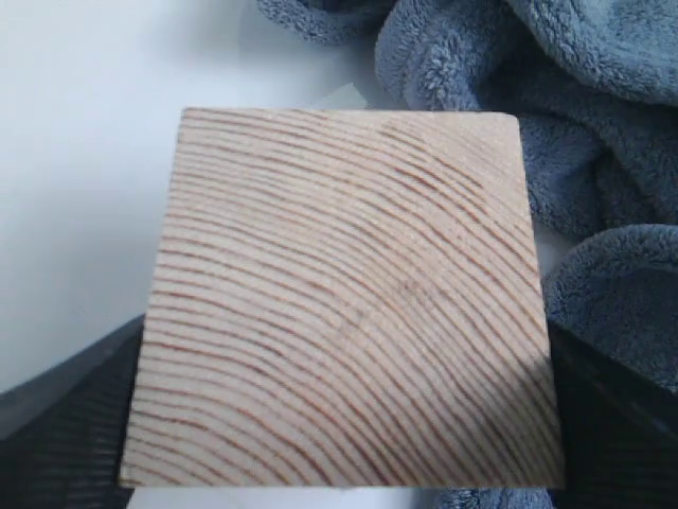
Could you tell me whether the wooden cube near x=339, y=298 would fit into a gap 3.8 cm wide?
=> Nope
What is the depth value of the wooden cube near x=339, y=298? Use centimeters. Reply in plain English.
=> The distance between the lens and the wooden cube near x=339, y=298 is 9.1 cm.
